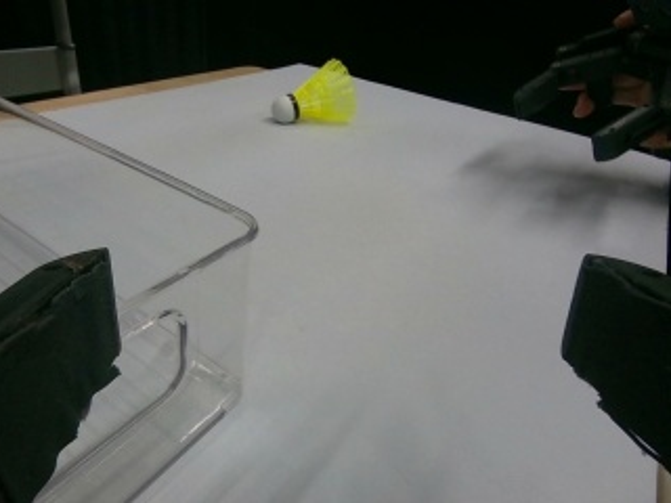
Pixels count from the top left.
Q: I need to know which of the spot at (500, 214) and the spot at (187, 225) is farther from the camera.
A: spot at (500, 214)
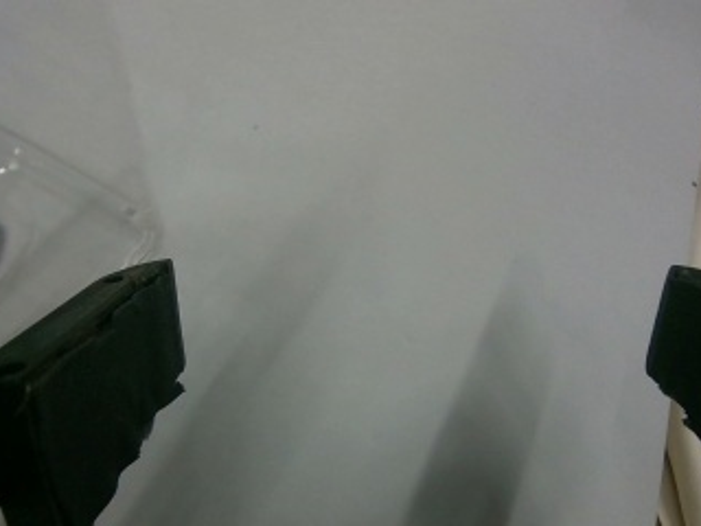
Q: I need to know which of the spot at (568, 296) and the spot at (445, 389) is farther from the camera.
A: spot at (568, 296)
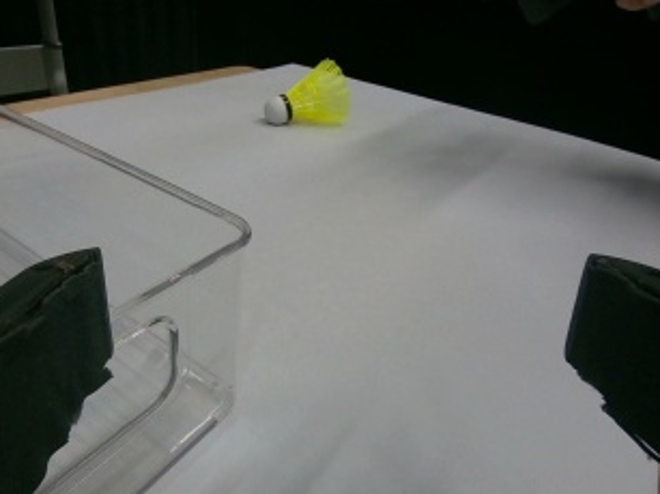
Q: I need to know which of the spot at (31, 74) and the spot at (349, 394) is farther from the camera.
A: spot at (31, 74)
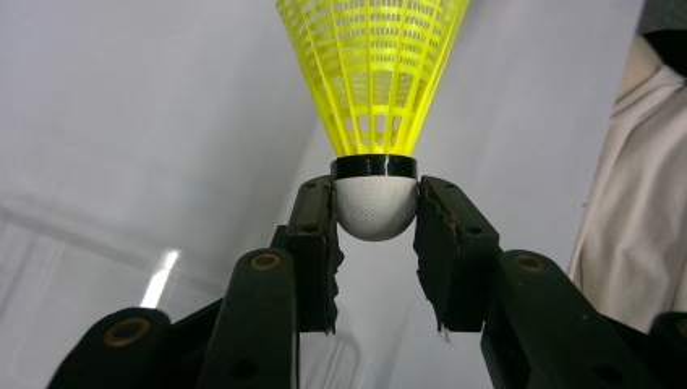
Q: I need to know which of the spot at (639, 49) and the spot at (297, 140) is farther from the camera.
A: spot at (639, 49)
